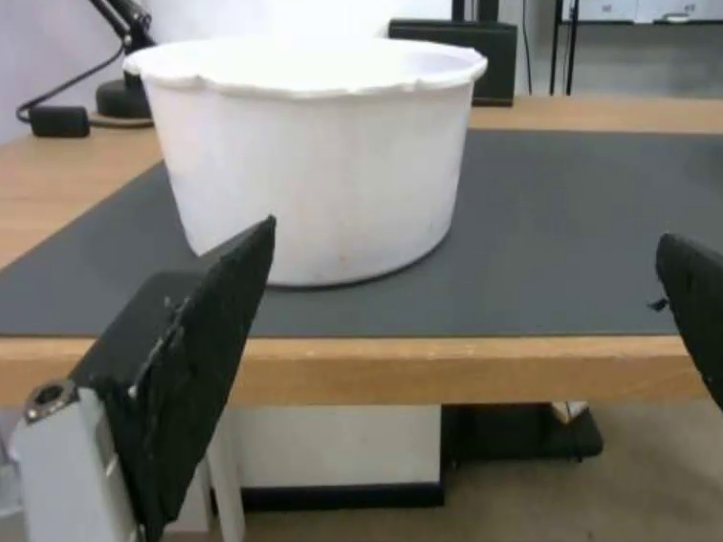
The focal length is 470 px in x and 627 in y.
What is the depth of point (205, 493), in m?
1.06
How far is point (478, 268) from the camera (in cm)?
30.9
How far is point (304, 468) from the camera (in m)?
1.09
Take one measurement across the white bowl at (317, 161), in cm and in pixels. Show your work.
Actual size ≈ 18.0 cm
Edges: (165, 159), (460, 164)
Apparent size = √((460 − 165)² + (164 − 159)²) = 295 px
